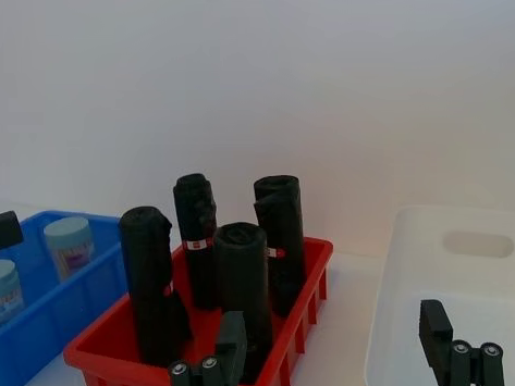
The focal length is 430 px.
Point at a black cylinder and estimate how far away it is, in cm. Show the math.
Location: (238, 241)
Edges: (222, 304), (266, 301)
Apparent span = sqrt((266 - 222)^2 + (304 - 301)^2) = 44 px
Physical span ≈ 3.6 cm
Depth = focal length * physical span / apparent span = 430 * 3.6 / 44 = 35.2 cm
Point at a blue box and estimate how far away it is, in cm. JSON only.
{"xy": [59, 309], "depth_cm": 43.3}
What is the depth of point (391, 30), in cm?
49.7
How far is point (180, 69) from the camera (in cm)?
59.3
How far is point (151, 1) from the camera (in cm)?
56.9
